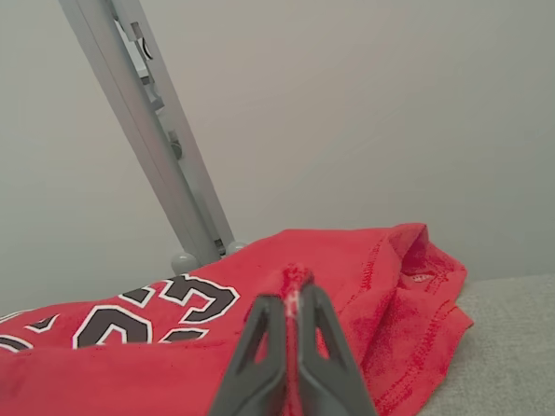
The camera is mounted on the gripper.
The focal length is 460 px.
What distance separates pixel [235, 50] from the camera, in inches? It's about 17.2 inches away.
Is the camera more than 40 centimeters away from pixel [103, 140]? Yep
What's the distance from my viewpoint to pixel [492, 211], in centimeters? 45.4 centimeters from the camera.
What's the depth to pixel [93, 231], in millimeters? I'd say 576 millimeters.
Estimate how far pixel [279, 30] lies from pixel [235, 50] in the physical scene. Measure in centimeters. My estimate is 4.6 centimeters.
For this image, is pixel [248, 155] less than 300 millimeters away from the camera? Nope
